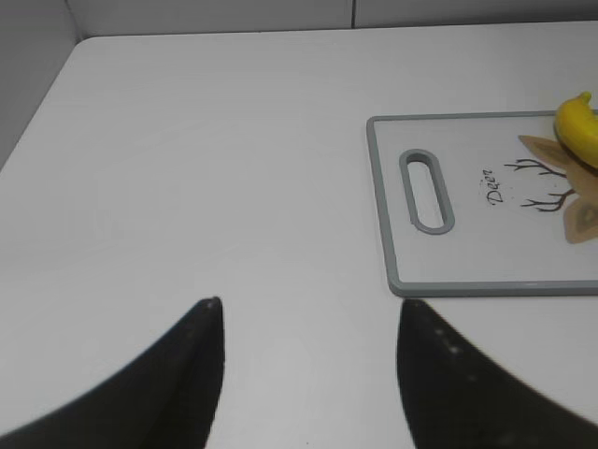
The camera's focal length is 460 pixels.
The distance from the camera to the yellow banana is 46.3 cm.
